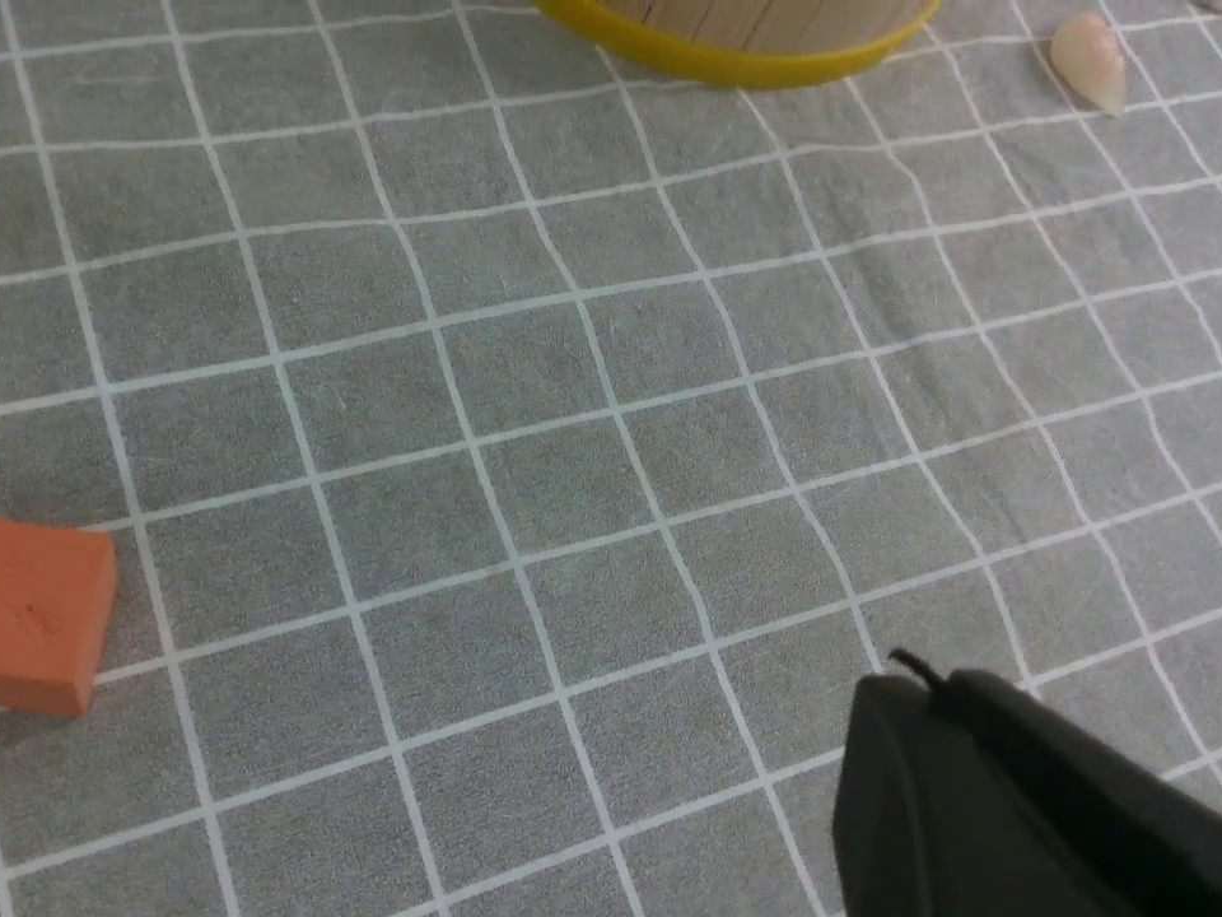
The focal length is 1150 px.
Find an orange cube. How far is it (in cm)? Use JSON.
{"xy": [17, 611], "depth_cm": 25.8}
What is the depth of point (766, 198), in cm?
41.5
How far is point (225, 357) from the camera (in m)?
0.335
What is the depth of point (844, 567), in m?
0.357
